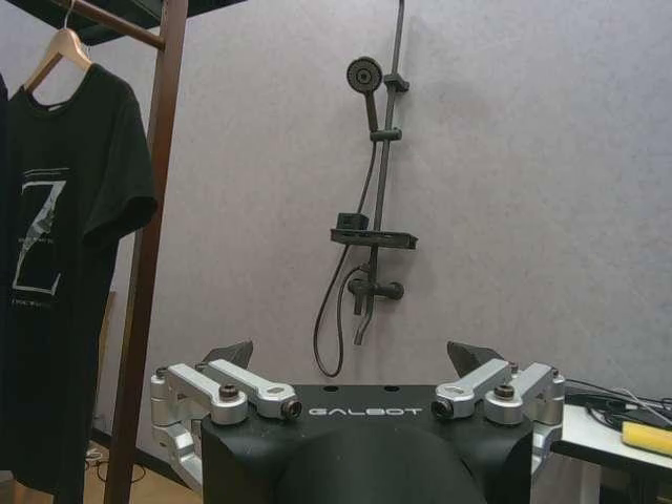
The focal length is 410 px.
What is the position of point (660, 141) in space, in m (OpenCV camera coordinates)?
(0.894, -0.306, 1.101)

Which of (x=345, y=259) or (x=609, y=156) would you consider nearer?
(x=609, y=156)

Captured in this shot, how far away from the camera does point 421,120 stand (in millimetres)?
1433

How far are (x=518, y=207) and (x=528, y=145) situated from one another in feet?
0.640

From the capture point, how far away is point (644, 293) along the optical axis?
1.086 meters

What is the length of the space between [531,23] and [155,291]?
187.0cm

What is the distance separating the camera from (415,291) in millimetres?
1384

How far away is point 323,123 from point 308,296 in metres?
0.685

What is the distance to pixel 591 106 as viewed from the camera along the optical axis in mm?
1187

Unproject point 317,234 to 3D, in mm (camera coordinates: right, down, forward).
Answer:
(-50, -76, 1584)

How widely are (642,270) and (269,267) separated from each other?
1233mm

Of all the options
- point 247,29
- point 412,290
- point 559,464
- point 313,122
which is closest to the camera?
point 559,464

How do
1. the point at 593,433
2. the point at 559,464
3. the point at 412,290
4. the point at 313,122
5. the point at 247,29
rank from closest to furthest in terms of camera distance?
1. the point at 593,433
2. the point at 559,464
3. the point at 412,290
4. the point at 313,122
5. the point at 247,29

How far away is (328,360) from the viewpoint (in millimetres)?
1509

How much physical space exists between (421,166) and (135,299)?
101.3 cm

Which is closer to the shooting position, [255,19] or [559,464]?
[559,464]

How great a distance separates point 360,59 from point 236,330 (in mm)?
1141

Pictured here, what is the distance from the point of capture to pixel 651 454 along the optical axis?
66.6cm

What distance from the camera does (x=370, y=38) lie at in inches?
61.58

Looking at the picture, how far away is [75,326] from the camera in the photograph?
62.7 cm

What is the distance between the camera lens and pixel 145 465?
6.074 feet

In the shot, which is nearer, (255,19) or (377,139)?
(377,139)

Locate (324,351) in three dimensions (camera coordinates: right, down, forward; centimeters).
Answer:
(-2.1, 35.8, 151.7)
